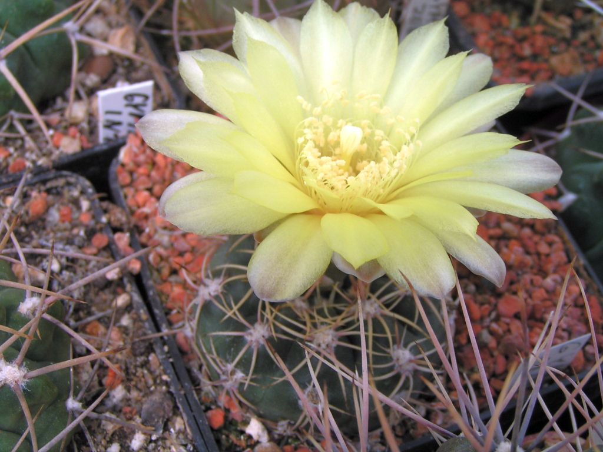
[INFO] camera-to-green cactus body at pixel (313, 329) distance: 6.0 inches
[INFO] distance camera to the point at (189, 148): 5.3 inches
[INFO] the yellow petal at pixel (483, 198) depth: 5.3 inches
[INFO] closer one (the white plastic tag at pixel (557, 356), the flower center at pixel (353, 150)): the flower center
